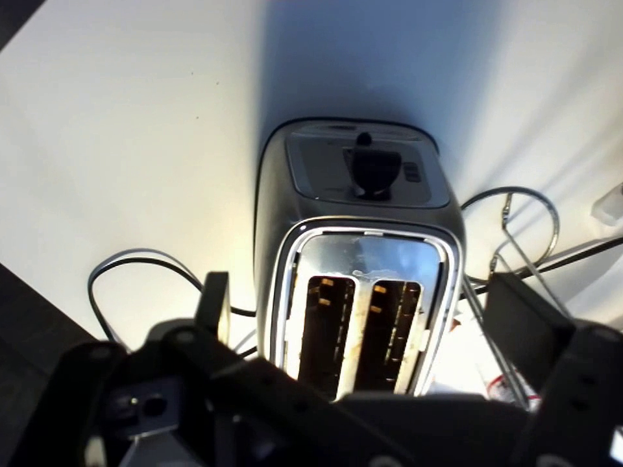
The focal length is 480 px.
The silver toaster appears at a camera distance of 0.341 m.
